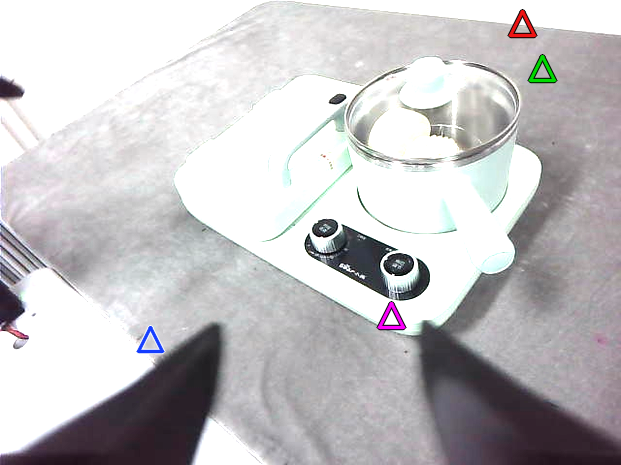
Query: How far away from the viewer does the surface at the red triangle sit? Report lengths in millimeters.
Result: Looking through the camera, the surface at the red triangle is about 761 mm away.
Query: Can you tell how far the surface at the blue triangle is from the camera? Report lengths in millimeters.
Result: The depth of the surface at the blue triangle is 470 mm.
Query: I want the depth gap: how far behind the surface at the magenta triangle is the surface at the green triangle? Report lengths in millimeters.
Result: The offset in depth of the surface at the green triangle relative to the surface at the magenta triangle is 289 mm.
